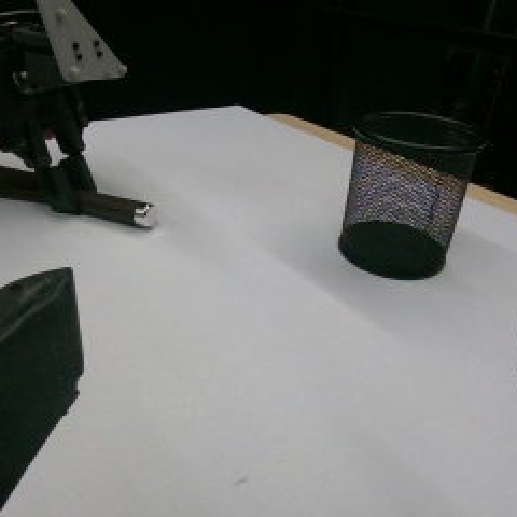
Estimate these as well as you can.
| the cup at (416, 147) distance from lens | 290 millimeters |
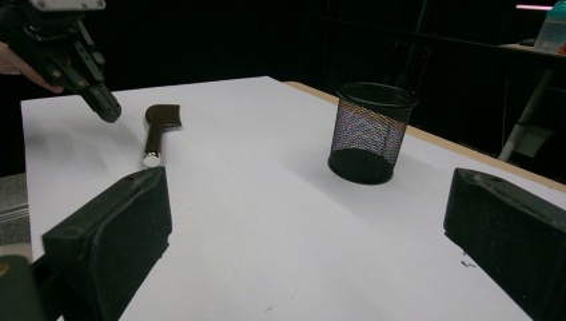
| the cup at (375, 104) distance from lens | 298 millimeters |
